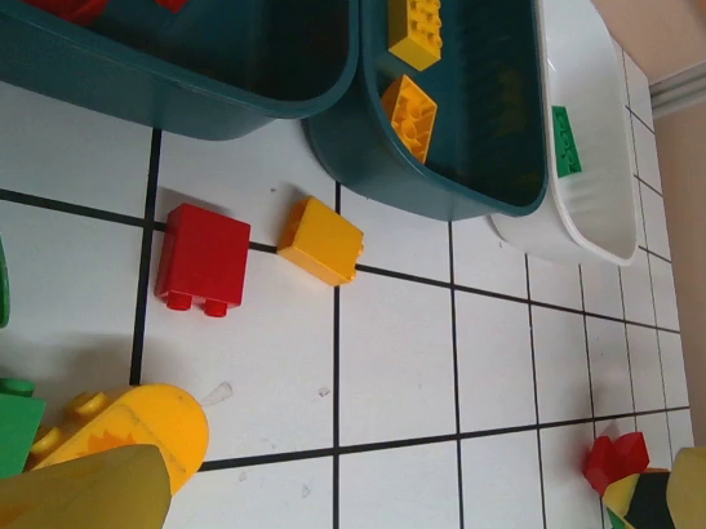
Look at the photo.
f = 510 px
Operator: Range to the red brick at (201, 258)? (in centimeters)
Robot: roughly 21.2 centimeters
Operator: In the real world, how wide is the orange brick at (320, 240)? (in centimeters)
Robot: roughly 4.3 centimeters
